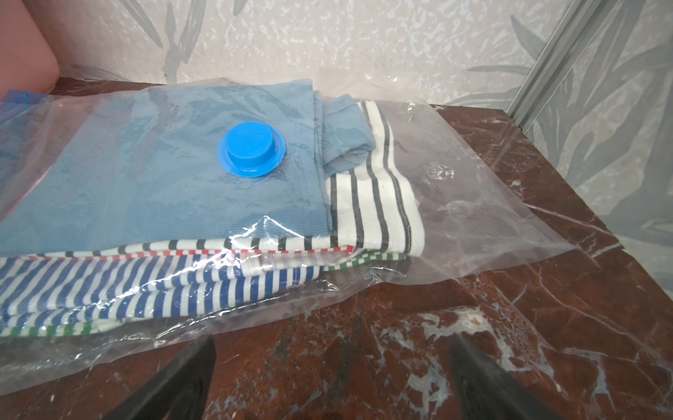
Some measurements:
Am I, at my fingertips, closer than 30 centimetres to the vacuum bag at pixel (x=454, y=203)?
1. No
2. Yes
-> 2
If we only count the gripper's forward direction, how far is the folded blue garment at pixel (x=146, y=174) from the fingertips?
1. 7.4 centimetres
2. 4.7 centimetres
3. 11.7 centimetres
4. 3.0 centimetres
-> 3
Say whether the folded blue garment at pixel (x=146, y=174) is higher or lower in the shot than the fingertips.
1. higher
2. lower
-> 1
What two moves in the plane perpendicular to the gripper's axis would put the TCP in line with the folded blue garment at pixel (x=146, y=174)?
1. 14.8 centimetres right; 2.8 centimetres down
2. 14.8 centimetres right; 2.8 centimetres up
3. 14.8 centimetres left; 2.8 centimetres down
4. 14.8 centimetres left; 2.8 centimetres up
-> 4
